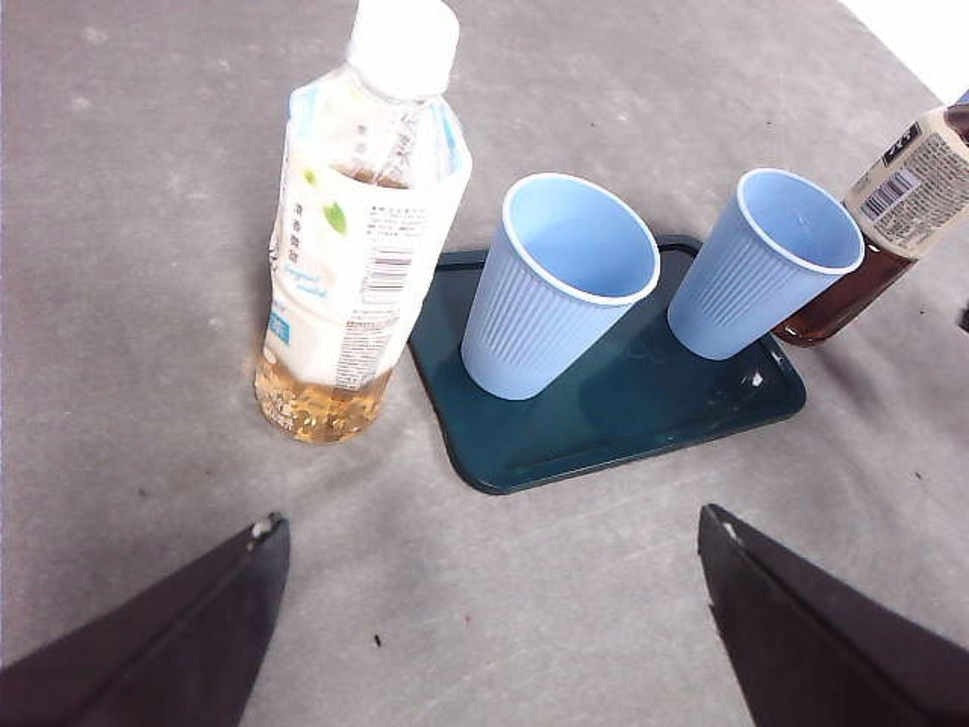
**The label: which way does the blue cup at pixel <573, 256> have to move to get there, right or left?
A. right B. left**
A. right

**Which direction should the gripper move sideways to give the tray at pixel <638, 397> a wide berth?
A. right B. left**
B. left

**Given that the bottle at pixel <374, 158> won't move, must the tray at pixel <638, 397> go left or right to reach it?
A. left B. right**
A. left

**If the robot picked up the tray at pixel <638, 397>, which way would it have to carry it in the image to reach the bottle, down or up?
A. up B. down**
A. up

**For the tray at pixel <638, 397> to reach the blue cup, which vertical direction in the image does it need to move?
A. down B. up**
B. up

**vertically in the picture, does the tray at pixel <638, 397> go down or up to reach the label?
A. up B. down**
A. up

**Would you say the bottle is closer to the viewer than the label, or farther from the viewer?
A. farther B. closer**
B. closer

